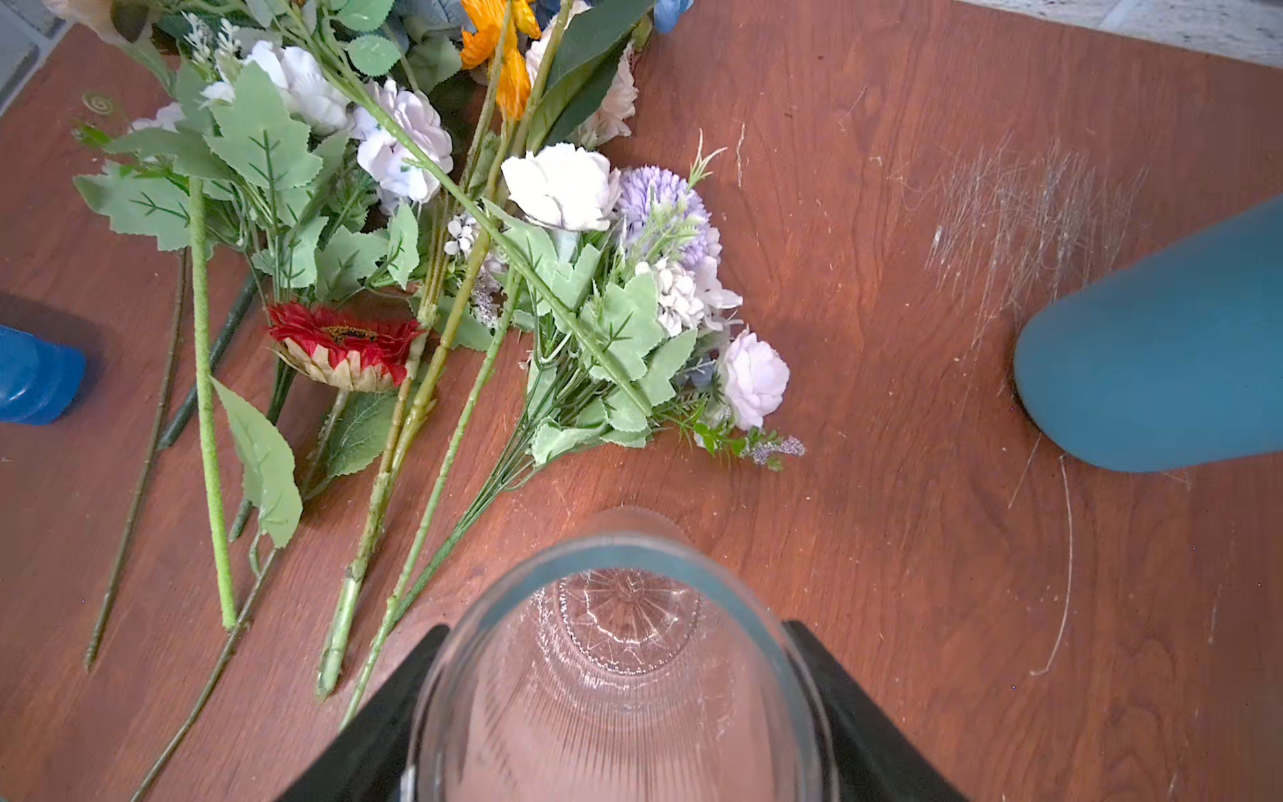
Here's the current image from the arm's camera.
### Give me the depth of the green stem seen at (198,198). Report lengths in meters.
0.26 meters

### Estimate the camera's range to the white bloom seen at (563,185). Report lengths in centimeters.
21 centimeters

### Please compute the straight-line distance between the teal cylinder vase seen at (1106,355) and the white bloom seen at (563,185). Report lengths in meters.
0.27 meters

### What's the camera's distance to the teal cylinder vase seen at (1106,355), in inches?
9 inches

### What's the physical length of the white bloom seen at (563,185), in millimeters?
53 millimeters

